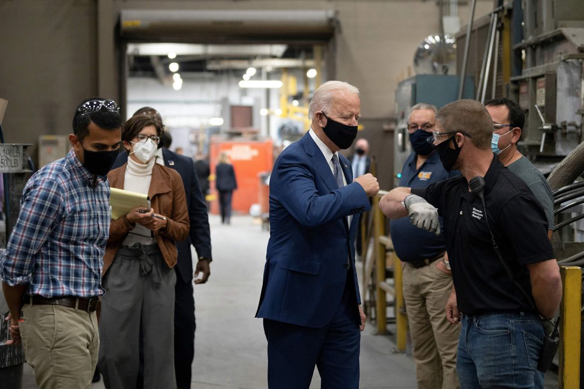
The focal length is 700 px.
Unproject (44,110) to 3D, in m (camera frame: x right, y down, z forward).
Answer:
(-3.99, -1.36, 11.31)

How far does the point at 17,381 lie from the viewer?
3.43 meters

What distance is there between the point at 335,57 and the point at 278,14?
49.0 inches

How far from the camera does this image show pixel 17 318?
2.49m

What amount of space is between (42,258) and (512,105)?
2.18 meters

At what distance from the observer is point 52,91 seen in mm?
11306

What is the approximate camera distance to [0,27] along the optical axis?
11147 mm

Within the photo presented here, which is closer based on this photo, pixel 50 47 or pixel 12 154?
pixel 12 154

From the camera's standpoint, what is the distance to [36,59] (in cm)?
1126

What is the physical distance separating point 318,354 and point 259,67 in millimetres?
19425

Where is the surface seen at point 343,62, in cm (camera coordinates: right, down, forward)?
(87, -220, 1172)

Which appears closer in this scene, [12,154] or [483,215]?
[483,215]

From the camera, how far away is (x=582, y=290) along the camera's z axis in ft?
12.3

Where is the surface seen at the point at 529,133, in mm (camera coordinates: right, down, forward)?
(1947, -497, 5754)

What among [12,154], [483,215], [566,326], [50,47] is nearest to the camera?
[483,215]

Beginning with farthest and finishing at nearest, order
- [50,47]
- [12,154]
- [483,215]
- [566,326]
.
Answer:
[50,47] → [12,154] → [566,326] → [483,215]

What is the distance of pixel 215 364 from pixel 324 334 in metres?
2.91

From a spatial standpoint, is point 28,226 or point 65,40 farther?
point 65,40

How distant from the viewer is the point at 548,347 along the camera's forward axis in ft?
7.98

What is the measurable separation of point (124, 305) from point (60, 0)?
906 cm

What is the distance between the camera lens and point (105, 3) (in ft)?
36.5

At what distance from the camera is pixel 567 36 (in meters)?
5.35

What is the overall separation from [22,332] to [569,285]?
2098 millimetres
